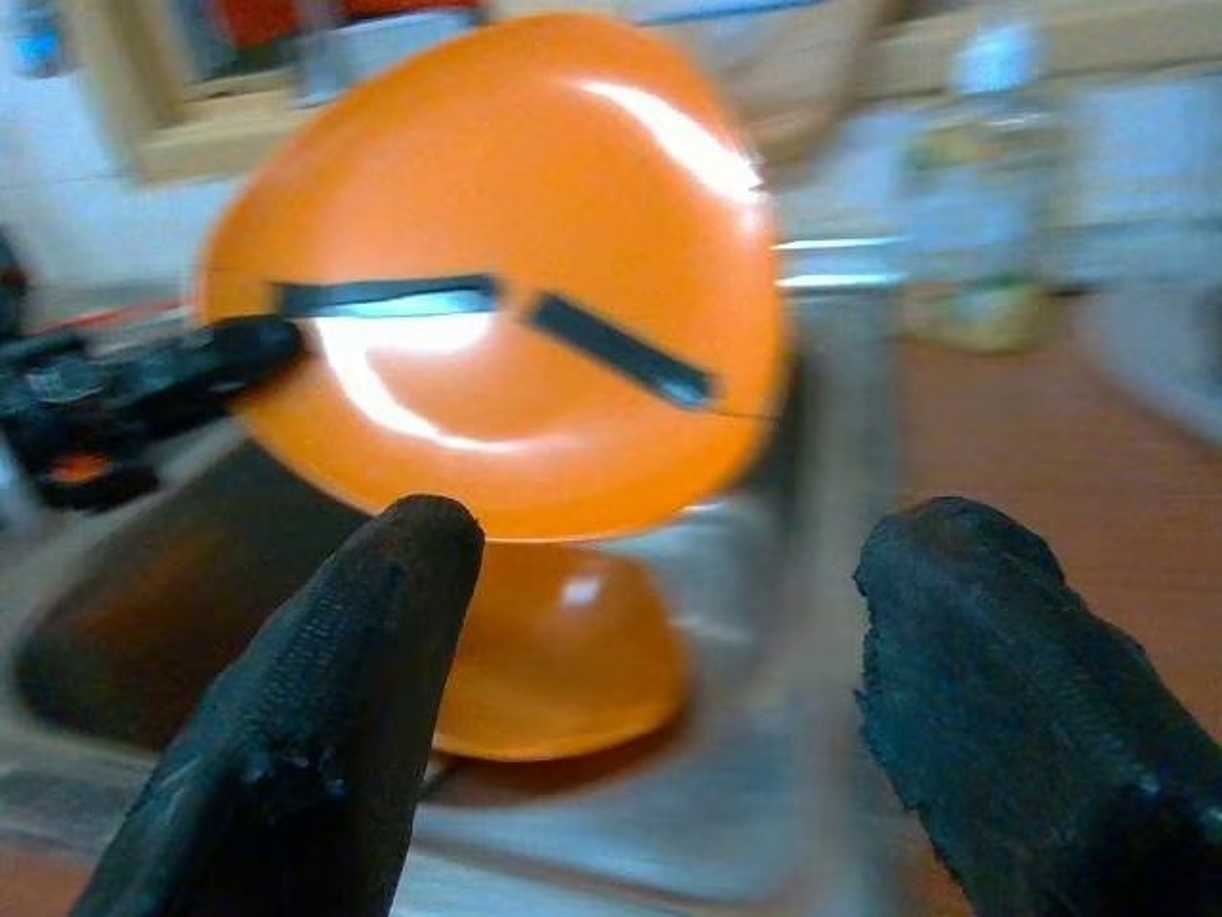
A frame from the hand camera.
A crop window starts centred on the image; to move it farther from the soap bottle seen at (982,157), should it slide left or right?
left
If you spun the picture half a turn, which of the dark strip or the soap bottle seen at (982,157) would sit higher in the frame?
the dark strip
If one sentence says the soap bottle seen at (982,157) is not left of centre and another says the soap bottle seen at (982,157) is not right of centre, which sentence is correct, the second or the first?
the first
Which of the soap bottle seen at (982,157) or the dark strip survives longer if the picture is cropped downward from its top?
the dark strip
